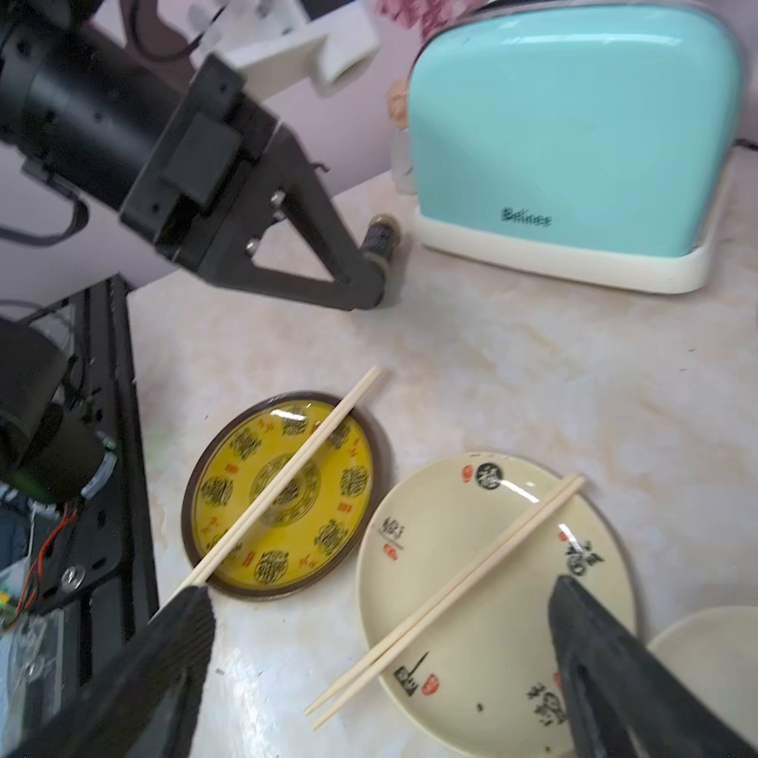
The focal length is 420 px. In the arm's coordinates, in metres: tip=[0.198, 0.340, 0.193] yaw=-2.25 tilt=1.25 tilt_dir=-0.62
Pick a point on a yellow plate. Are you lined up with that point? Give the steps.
Yellow plate: pixel (333, 518)
Spot straight below the gripper: (441, 725)
Error right in the picture ≈ -0.068 m
Error up in the picture ≈ 0.110 m
Picture right, in the arm's axes = (cos(yaw), sin(yaw)) = (cos(-2.25), sin(-2.25)) = (-0.628, -0.778)
Picture up, in the arm's axes = (-sin(yaw), cos(yaw)) = (0.778, -0.628)
Move = error right · picture right + error up · picture up = -0.068 · (-0.628, -0.778) + 0.110 · (0.778, -0.628) = (0.128, -0.016) m
New position = tip + move = (0.198, 0.340) + (0.128, -0.016) = (0.326, 0.324) m
Distance to move = √(0.128² + (-0.016)²) = 0.129 m
Lined up (within 0.02 m)? 0.129 ≥ 0.02, so no
